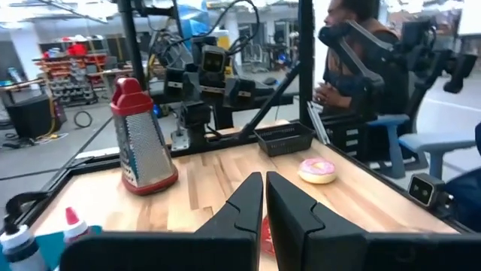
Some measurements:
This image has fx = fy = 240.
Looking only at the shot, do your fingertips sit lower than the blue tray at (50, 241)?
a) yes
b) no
b) no
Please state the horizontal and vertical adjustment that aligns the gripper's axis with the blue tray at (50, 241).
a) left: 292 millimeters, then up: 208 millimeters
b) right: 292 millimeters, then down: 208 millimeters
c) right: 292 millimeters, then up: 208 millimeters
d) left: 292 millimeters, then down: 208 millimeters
d) left: 292 millimeters, then down: 208 millimeters
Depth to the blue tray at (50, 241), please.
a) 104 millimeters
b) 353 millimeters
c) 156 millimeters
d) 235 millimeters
b) 353 millimeters
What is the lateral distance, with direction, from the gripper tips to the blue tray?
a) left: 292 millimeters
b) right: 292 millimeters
a) left: 292 millimeters
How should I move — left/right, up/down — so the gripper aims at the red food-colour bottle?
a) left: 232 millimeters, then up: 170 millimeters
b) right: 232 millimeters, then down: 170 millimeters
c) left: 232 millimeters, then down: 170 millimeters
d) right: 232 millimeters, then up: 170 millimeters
c) left: 232 millimeters, then down: 170 millimeters
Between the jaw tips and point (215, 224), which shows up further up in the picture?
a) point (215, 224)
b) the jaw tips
b) the jaw tips
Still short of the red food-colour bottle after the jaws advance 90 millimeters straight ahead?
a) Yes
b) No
a) Yes
